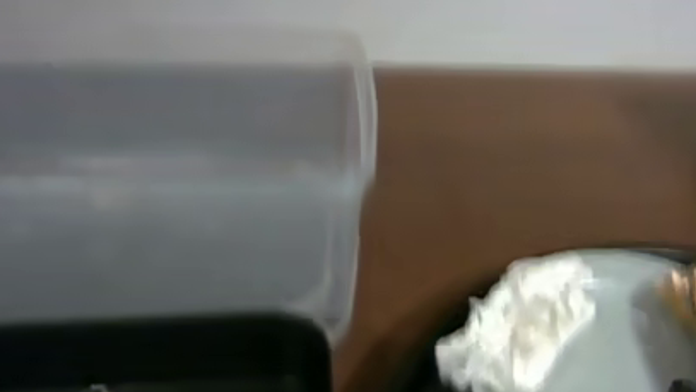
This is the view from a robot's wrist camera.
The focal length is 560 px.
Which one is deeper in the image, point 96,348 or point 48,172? Point 48,172.
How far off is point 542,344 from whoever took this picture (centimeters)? About 27.8 cm.
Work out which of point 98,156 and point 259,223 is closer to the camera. Point 259,223.
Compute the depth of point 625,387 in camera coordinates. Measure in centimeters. About 26.7 cm.
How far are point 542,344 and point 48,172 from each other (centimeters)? About 36.5 cm.
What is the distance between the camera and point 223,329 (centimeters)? About 26.4 cm.
